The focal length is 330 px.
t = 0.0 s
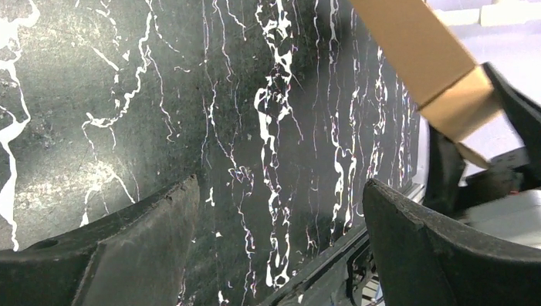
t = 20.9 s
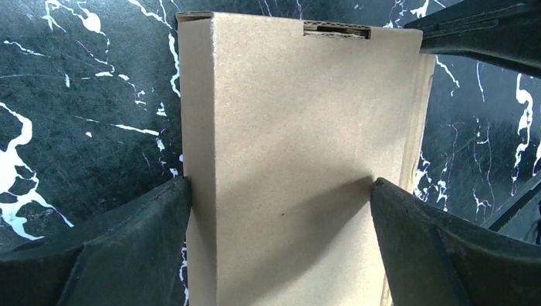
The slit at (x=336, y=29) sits 11.5 centimetres from the camera.
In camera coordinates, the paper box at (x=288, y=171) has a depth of 12.2 centimetres.
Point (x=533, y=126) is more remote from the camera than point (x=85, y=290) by 23.5 centimetres.
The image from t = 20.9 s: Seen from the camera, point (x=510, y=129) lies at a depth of 28.9 centimetres.
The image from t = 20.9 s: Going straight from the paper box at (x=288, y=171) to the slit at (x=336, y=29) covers 5.3 centimetres.
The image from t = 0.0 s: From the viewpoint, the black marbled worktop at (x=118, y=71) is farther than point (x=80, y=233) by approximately 11.5 centimetres.
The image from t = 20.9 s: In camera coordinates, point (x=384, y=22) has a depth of 18.8 centimetres.
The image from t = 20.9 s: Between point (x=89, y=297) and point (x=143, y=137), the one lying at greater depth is point (x=143, y=137).
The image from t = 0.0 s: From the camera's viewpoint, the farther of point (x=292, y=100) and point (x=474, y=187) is point (x=292, y=100).
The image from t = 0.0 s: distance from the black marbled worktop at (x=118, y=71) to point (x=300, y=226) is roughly 25.9 centimetres
